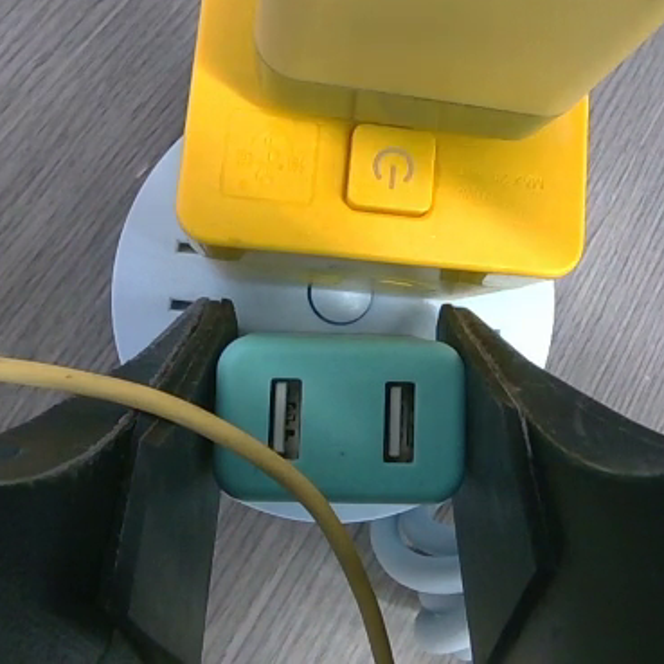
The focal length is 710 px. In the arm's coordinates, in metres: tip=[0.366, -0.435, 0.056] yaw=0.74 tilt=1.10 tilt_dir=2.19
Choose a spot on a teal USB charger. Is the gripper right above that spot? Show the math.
Teal USB charger: at (362, 411)
Spot straight below the gripper: (335, 322)
Error right in the picture ≈ -0.004 m
Error up in the picture ≈ -0.016 m
Picture right, in the arm's axes = (cos(yaw), sin(yaw)) = (cos(0.74), sin(0.74)) = (0.738, 0.674)
Picture up, in the arm's axes = (-sin(yaw), cos(yaw)) = (-0.674, 0.738)
Move = error right × picture right + error up × picture up = -0.004 × (0.738, 0.674) + (-0.016) × (-0.674, 0.738) = (0.008, -0.015) m
Goal = tip + move = (0.366, -0.435) + (0.008, -0.015) = (0.374, -0.450) m
Length of the move = √(0.008² + (-0.015)²) = 0.017 m
Lined up (within 0.02 m)? 0.017 < 0.02, so yes
